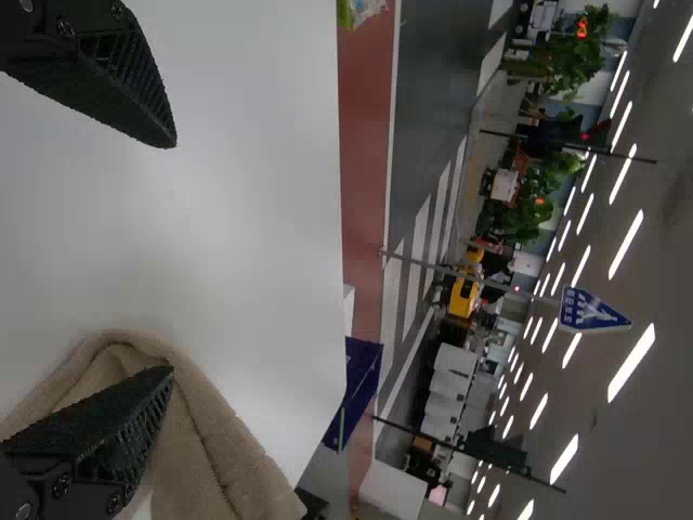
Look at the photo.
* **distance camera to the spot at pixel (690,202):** 459cm.
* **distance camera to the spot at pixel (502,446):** 509cm.
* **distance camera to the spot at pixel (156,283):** 34cm.
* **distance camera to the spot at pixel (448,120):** 493cm.
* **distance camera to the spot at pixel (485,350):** 944cm.
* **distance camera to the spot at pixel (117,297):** 31cm.
